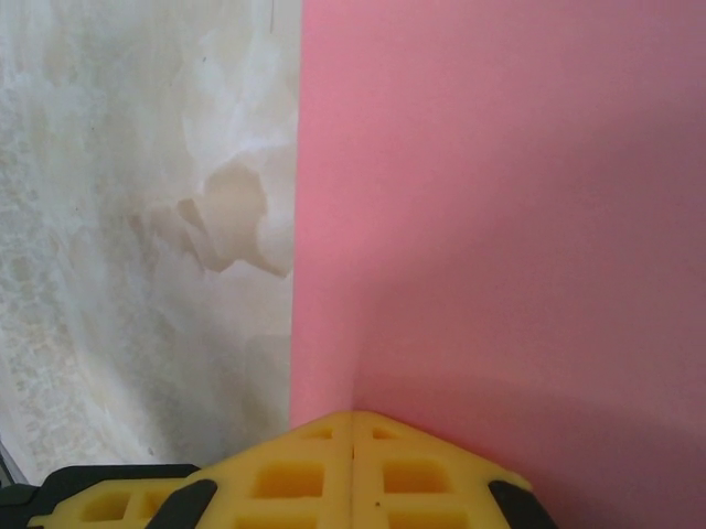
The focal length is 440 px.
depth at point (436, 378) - 8 centimetres
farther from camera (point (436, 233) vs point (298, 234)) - point (298, 234)
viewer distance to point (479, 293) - 7 centimetres
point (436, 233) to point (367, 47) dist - 3 centimetres
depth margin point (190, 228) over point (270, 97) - 3 centimetres
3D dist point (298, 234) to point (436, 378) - 4 centimetres
